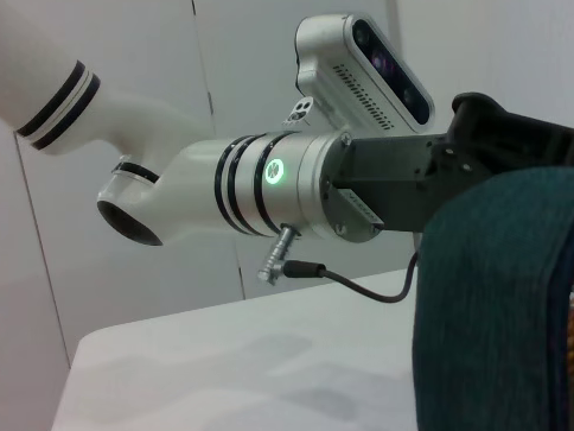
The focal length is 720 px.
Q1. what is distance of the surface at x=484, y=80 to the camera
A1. 3.4 ft

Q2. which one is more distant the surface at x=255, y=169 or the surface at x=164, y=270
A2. The surface at x=164, y=270

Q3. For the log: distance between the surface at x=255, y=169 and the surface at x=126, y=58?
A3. 3.8 ft

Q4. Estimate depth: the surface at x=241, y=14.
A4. 4.6 ft

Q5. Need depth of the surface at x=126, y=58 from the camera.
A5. 4.6 ft

